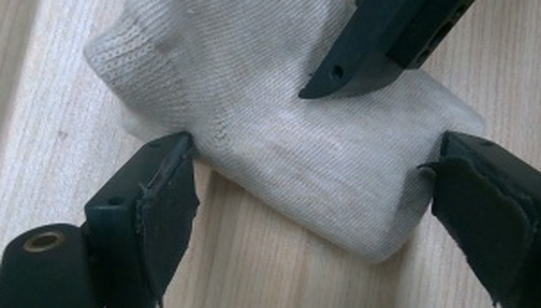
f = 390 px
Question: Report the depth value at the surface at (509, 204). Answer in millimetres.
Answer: 63 mm

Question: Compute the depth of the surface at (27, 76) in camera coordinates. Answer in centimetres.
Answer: 11.8 cm

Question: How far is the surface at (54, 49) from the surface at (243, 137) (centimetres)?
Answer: 7.3 cm

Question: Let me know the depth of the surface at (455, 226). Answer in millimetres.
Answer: 81 mm

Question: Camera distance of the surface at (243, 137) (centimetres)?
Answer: 8.6 cm

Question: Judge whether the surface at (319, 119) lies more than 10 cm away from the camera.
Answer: no

